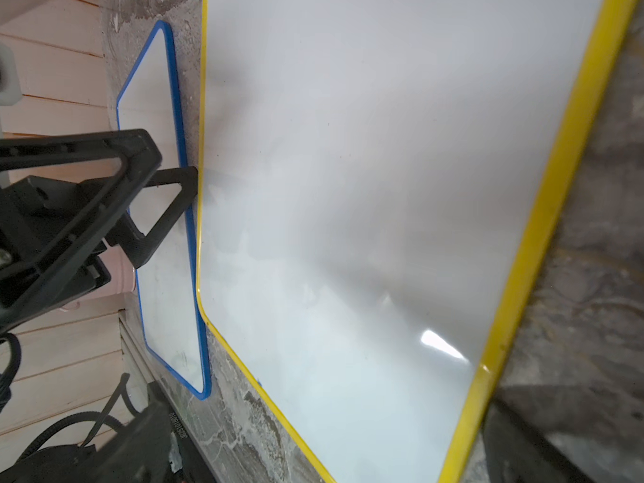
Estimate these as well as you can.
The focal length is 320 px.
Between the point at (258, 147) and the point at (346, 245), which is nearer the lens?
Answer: the point at (346, 245)
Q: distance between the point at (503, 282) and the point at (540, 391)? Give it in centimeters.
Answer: ~2.8 cm
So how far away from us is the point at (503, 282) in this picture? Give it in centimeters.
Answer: ~8.9 cm
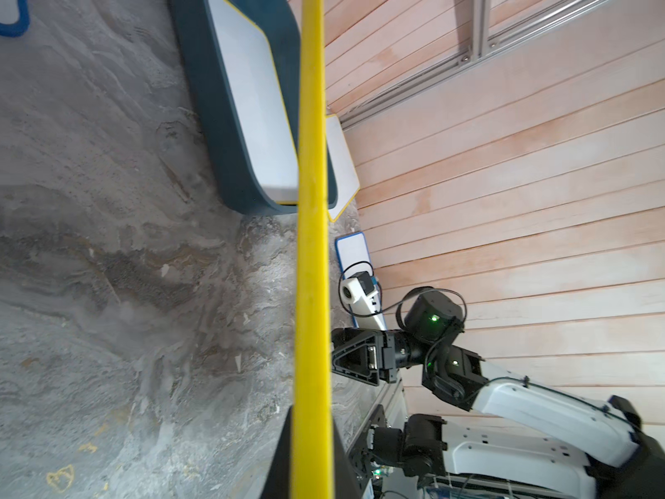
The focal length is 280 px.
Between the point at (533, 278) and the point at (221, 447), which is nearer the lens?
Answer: the point at (221, 447)
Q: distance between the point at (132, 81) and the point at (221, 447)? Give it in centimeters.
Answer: ~36.2 cm
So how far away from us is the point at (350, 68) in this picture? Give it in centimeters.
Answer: ~70.1 cm
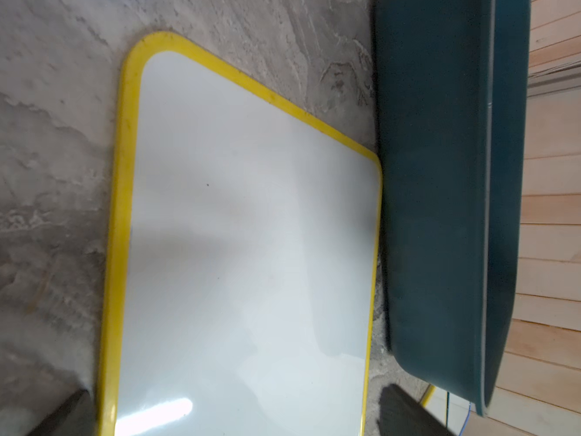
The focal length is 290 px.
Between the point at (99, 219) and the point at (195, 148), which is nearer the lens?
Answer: the point at (99, 219)
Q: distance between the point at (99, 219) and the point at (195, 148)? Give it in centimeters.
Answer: ~4.6 cm
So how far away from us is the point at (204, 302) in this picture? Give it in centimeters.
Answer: ~11.8 cm
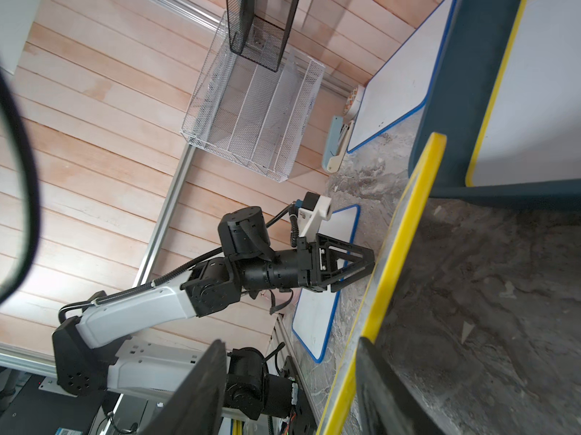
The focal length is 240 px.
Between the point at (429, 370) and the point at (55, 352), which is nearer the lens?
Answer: the point at (429, 370)
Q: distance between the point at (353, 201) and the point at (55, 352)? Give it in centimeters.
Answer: ~57.0 cm
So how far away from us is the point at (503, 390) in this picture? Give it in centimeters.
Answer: ~18.2 cm
